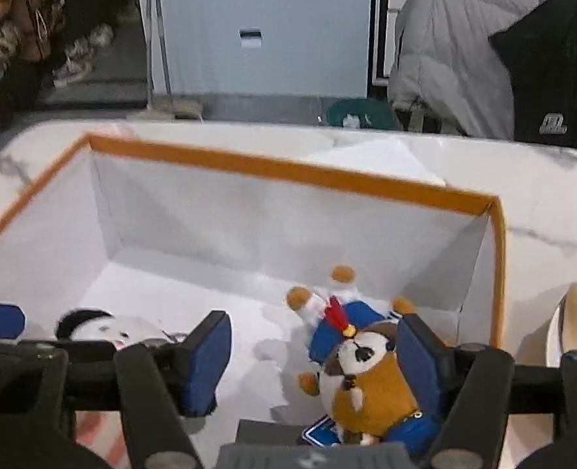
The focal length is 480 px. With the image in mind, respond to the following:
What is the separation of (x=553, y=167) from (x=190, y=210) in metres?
0.39

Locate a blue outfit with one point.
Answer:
(413, 432)

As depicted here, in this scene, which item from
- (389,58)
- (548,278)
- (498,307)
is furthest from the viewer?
(389,58)

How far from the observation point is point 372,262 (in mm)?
336

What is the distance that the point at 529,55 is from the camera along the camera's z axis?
2.264 ft

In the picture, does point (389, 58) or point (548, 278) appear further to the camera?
point (389, 58)

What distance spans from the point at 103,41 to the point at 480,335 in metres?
3.05

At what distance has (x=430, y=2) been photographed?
0.80m

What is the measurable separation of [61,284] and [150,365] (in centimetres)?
29.2

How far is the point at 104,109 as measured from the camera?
2112 mm

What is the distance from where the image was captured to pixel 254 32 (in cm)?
178.5

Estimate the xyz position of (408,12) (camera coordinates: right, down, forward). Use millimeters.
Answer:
(229, -430, 858)

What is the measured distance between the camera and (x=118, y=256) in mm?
405

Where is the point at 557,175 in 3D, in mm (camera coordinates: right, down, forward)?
(290, -62, 471)

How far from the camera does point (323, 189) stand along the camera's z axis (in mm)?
307

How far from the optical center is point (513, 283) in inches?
14.60

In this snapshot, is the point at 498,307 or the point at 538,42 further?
the point at 538,42

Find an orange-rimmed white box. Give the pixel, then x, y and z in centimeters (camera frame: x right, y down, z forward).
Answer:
(298, 172), at (0.6, -3.8, 30.5)

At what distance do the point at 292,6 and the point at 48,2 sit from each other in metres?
1.57
